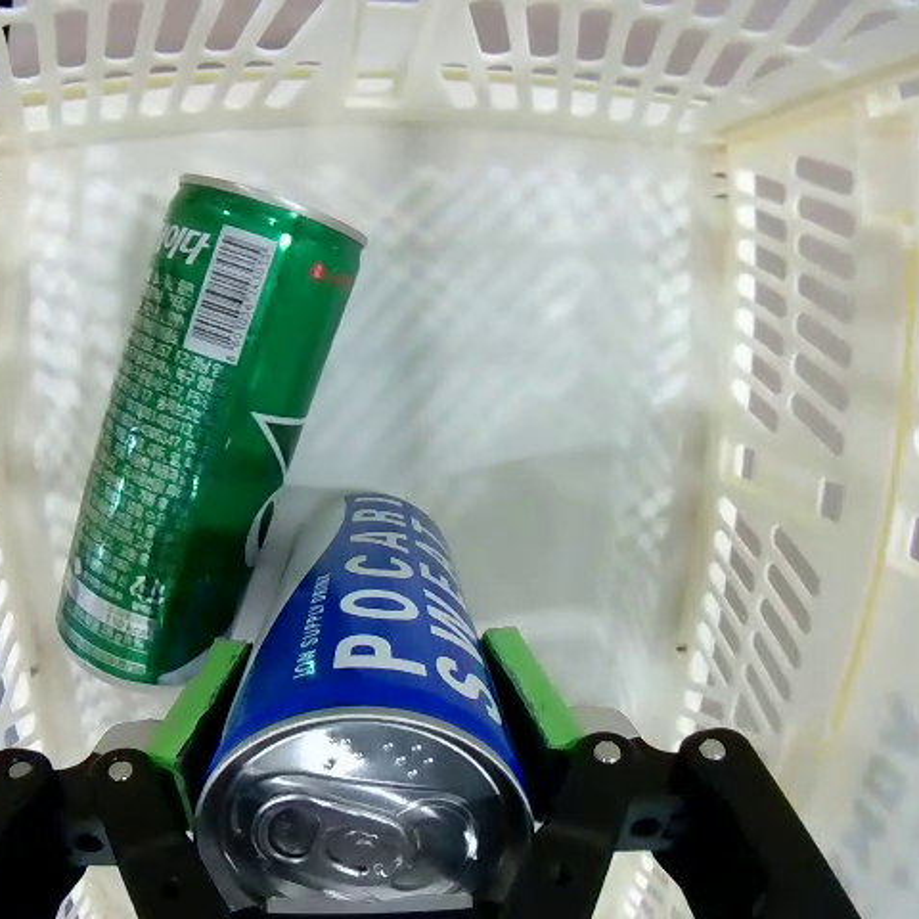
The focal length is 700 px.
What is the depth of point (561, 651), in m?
0.23
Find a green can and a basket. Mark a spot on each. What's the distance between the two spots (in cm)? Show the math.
Green can: pixel (251, 276), depth ≈ 15.0 cm
Basket: pixel (661, 339), depth ≈ 21.0 cm
Difference in the image plane ≈ 12.2 cm
Depth difference = 21.0 − 15.0 = 6.0 cm
Distance = √(difference in the image plane² + depth difference²) = √(12.2² + 6.0²) = 13.6 cm
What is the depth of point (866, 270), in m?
0.13
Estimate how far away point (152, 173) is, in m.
0.19
